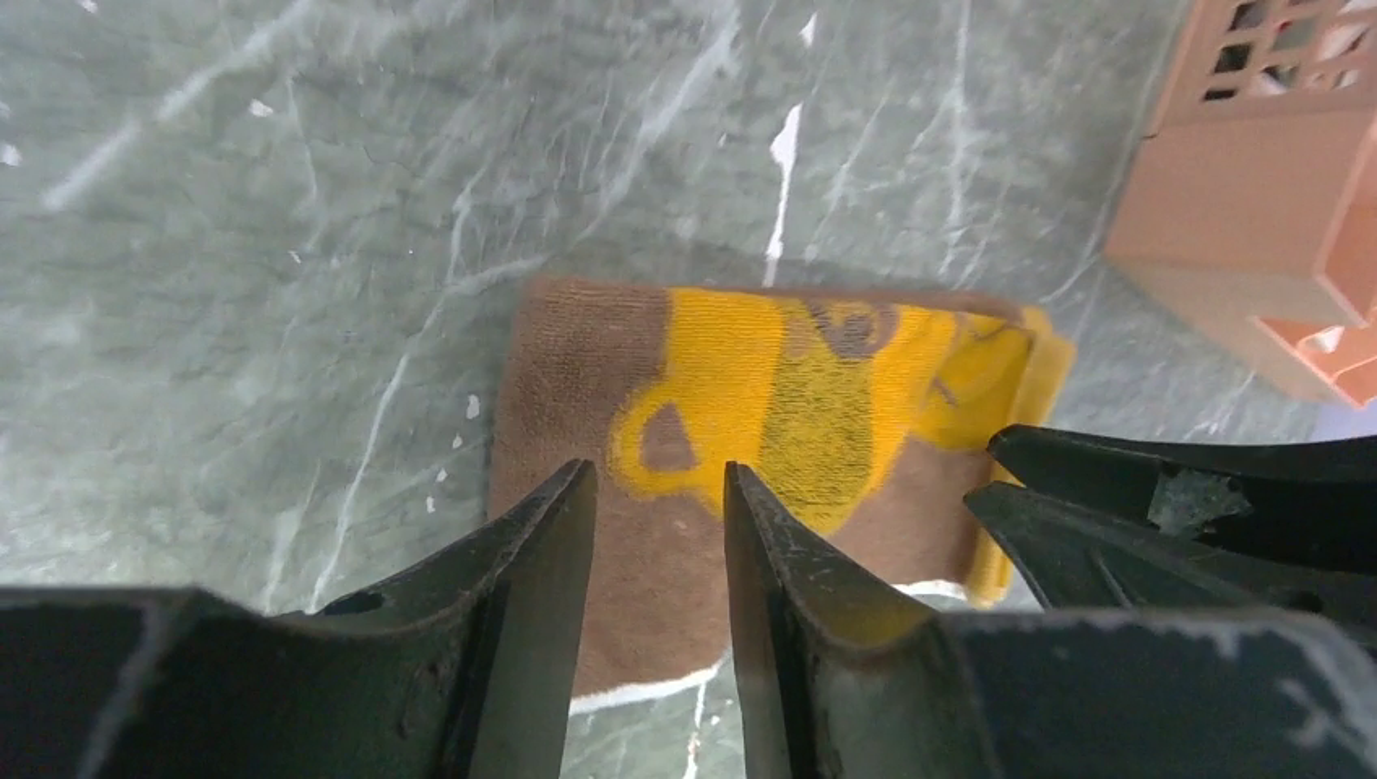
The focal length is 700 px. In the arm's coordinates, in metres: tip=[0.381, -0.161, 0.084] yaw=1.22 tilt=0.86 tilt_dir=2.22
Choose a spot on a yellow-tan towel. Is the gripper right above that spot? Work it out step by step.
Yellow-tan towel: pixel (848, 390)
Going straight down, the gripper lands at: (565, 426)
Offset right in the image ≈ 0.102 m
Offset up in the image ≈ 0.001 m
Image right, in the arm's axes = (cos(yaw), sin(yaw)) = (cos(1.22), sin(1.22)) = (0.344, 0.939)
Image up, in the arm's axes = (-sin(yaw), cos(yaw)) = (-0.939, 0.344)
Move = offset right × image right + offset up × image up = 0.102 × (0.344, 0.939) + 0.001 × (-0.939, 0.344) = (0.034, 0.096) m
Goal = tip + move = (0.381, -0.161) + (0.034, 0.096) = (0.415, -0.065) m
Length of the move = √(0.034² + 0.096²) = 0.102 m
Lined up (within 0.02 m)? 0.102 ≥ 0.02, so no
